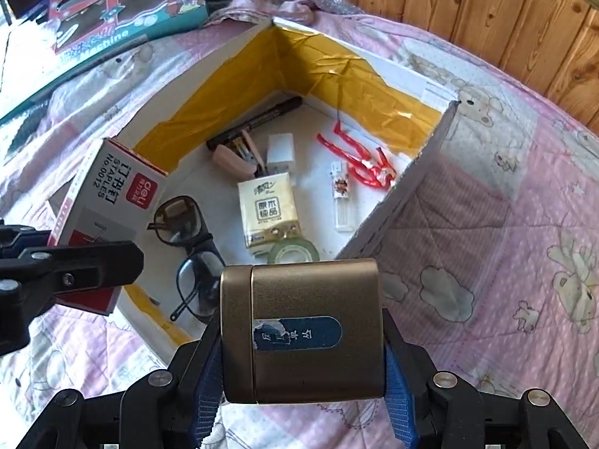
physical length of the blue label located at (299, 332) (cm) = 2.7
far object the green tape roll vs the blue label located at (299, 332) = green tape roll
